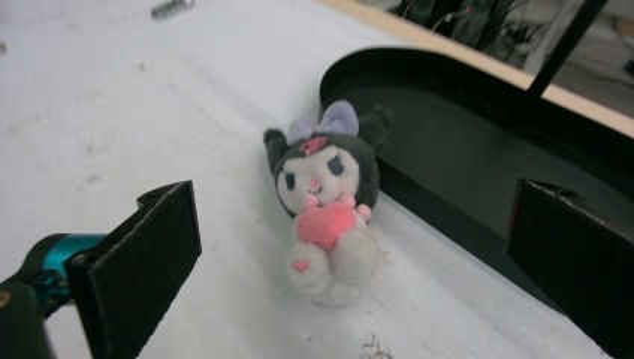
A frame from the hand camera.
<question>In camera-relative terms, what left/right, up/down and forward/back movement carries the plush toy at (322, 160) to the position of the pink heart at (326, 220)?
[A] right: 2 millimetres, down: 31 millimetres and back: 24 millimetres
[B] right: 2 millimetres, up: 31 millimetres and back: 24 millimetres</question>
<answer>[A]</answer>
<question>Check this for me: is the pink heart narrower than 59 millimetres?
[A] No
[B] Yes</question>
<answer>[B]</answer>
